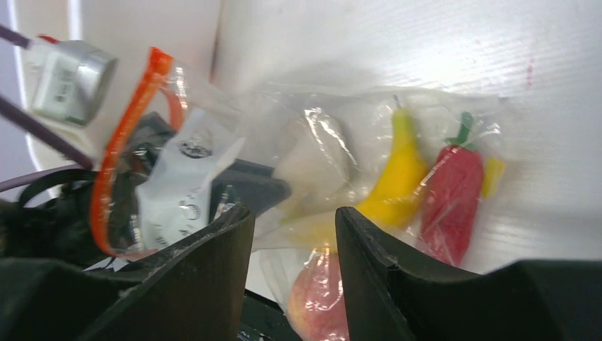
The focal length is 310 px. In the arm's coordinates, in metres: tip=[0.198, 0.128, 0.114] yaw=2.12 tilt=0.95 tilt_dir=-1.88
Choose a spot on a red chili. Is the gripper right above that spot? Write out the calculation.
Red chili: pixel (458, 172)
Spot straight below the gripper: (375, 178)
Gap right in the image ≈ 0.053 m
Gap up in the image ≈ 0.013 m
Image right, in the arm's axes = (cos(yaw), sin(yaw)) = (cos(2.12), sin(2.12)) = (-0.522, 0.853)
Image up, in the arm's axes = (-sin(yaw), cos(yaw)) = (-0.853, -0.522)
Move = gap right × image right + gap up × image up = 0.053 × (-0.522, 0.853) + 0.013 × (-0.853, -0.522) = (-0.039, 0.038) m
Goal = tip + move = (0.198, 0.128) + (-0.039, 0.038) = (0.159, 0.166) m
Distance to move = √((-0.039)² + 0.038²) = 0.054 m
Lined up (within 0.02 m)? 0.054 ≥ 0.02, so no
